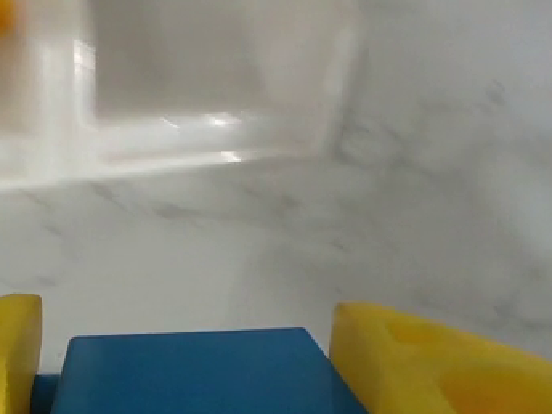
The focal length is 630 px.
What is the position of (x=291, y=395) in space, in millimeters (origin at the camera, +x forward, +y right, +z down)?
(82, 2, 23)

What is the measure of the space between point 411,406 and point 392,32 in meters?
0.315

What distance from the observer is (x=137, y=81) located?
294mm

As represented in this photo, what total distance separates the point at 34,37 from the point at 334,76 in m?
0.126

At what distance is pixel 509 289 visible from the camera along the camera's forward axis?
0.353 m

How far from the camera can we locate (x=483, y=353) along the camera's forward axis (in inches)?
3.18

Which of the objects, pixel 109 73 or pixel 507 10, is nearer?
pixel 109 73

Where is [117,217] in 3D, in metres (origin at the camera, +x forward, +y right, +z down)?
(0.281, -0.072, 0.005)

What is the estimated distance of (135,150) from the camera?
25.2cm

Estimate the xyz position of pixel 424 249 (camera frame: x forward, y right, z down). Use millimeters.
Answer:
(338, 75, 21)

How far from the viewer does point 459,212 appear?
0.351 m

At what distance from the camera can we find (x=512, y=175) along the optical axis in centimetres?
36.8

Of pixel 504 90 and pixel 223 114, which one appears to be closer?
pixel 223 114

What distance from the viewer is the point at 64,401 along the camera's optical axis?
0.076m

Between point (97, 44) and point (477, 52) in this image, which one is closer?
point (97, 44)

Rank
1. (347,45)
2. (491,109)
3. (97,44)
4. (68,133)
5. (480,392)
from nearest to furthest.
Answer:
(480,392), (68,133), (347,45), (97,44), (491,109)

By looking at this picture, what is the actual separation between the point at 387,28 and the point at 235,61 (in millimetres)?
97

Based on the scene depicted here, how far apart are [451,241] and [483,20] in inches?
5.48

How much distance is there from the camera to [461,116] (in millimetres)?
364

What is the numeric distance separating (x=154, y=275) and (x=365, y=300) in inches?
4.11

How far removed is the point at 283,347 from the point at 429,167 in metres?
0.270

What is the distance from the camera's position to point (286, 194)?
0.315 metres

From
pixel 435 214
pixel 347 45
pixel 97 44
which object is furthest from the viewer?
pixel 435 214
